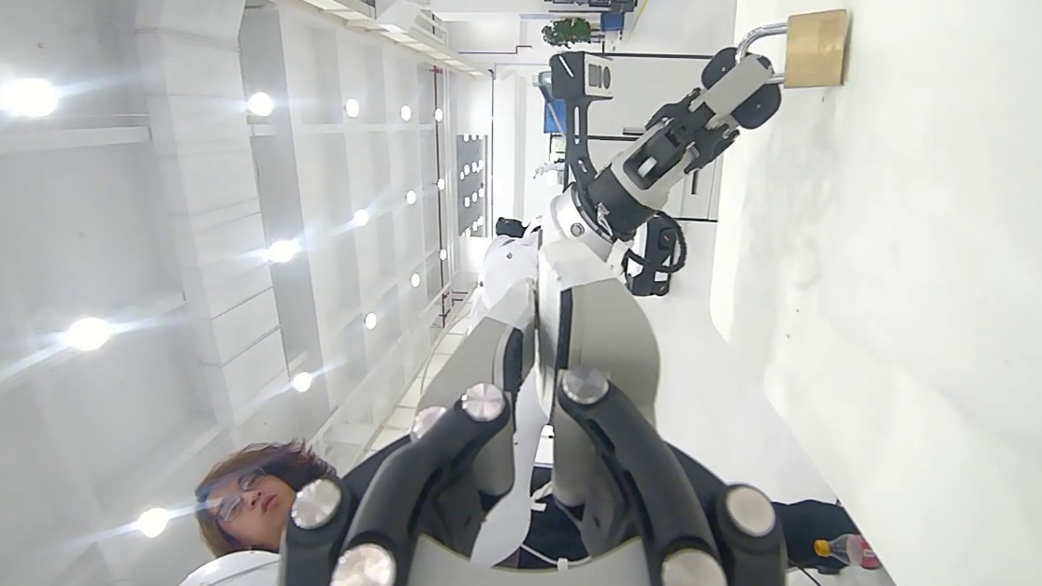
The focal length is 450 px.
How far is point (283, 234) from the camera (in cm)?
421.6
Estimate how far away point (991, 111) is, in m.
0.161
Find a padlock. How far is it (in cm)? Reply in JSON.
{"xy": [817, 50], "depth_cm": 27.0}
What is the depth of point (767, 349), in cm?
37.7
